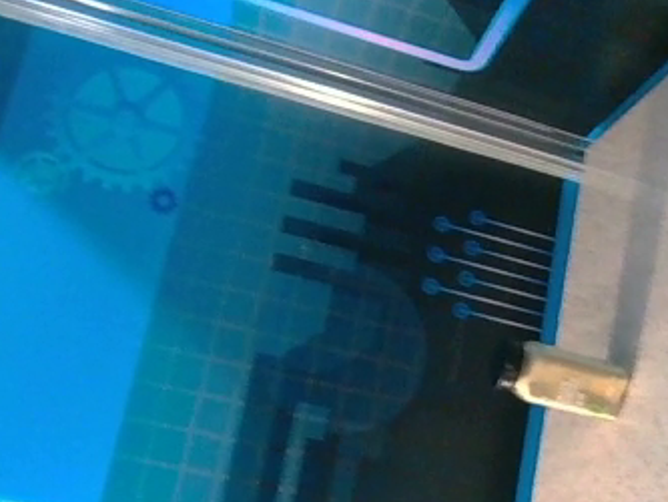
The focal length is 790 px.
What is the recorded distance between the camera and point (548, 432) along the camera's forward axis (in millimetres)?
746

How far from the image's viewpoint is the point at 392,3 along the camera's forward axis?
77.5cm

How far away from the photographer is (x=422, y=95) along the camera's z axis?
35.18 inches

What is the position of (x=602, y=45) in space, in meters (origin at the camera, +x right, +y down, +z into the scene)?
(0.257, -0.195, 0.752)

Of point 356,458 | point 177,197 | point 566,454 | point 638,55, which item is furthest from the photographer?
point 177,197

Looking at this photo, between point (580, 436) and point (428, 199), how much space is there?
33.3cm

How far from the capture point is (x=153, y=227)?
2.754 ft

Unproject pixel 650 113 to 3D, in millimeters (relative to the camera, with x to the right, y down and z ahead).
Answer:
(294, -127, 722)

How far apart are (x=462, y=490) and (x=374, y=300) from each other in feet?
0.737

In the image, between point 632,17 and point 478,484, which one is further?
point 478,484

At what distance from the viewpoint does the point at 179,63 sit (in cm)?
89.0

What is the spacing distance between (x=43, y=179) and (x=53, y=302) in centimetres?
12.9

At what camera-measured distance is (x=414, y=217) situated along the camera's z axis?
88.6cm

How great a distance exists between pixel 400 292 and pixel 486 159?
19.5cm

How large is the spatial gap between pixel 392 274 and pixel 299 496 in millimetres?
257

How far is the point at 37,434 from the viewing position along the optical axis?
2.499 ft

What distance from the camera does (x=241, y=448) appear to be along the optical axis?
78.5 centimetres

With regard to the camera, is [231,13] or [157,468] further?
[231,13]

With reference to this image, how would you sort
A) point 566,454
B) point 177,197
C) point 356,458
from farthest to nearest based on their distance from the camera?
1. point 177,197
2. point 356,458
3. point 566,454

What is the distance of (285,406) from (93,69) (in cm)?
41.3

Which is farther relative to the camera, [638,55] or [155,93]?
[155,93]

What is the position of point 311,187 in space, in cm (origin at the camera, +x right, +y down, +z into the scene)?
(-2.2, -6.7, 87.8)

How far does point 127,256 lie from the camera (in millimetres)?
826
